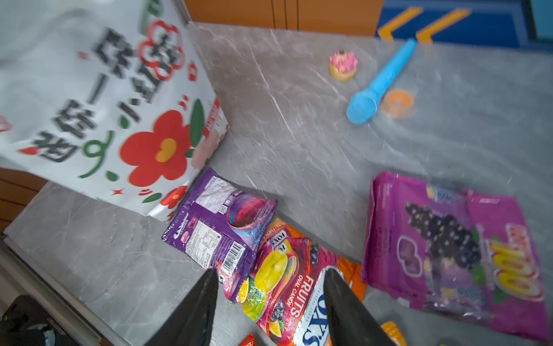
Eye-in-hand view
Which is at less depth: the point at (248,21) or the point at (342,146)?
the point at (342,146)

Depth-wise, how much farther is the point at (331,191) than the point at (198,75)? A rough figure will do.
3 inches

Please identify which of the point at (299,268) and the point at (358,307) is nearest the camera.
the point at (358,307)

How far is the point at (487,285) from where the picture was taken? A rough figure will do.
8 inches

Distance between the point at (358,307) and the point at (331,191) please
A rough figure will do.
11 inches

